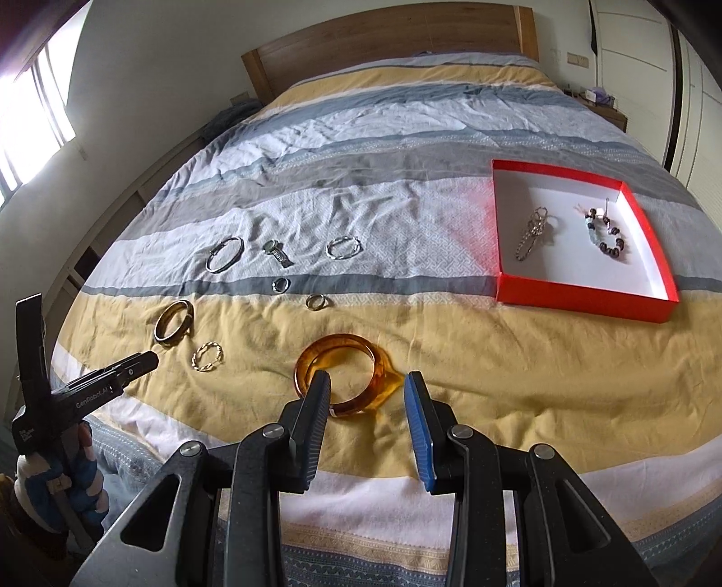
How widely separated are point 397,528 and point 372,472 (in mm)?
49

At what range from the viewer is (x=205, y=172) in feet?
2.49

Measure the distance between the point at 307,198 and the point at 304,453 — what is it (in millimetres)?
401

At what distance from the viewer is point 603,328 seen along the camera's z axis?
7.20 inches

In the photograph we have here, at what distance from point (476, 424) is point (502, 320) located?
92 millimetres

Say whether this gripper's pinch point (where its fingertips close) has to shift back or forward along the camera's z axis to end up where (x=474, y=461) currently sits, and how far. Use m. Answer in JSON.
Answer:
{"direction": "back", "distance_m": 0.064}

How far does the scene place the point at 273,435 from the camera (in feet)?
0.25

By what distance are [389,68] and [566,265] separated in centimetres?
135.7

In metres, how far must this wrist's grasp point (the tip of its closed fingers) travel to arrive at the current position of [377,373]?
0.09

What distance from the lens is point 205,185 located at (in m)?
0.66

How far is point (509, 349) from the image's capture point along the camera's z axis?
7.88 inches

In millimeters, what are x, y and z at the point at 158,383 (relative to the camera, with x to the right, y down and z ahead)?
(-259, 93, 262)

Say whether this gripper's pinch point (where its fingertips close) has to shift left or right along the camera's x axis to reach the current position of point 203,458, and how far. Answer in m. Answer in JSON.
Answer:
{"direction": "left", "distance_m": 0.050}

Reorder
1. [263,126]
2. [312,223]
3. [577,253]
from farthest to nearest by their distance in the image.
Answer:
[263,126]
[312,223]
[577,253]

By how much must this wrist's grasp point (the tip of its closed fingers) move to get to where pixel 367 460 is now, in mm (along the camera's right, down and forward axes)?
(-2, 77, 55)

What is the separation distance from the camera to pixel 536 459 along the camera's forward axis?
0.204 ft

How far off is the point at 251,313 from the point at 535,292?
283 millimetres

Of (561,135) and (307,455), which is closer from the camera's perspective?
(307,455)

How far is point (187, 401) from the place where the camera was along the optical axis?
0.777ft

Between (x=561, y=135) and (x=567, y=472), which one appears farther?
(x=561, y=135)

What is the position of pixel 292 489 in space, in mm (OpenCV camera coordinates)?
(-21, 51, 64)

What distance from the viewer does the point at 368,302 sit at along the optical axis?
0.872 ft

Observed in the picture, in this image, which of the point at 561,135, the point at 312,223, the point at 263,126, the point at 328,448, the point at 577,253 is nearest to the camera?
the point at 328,448

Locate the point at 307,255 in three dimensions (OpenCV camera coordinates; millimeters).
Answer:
(-73, -63, 328)

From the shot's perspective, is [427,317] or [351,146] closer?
[427,317]

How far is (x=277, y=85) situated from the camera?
1.36m

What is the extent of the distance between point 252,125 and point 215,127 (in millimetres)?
674
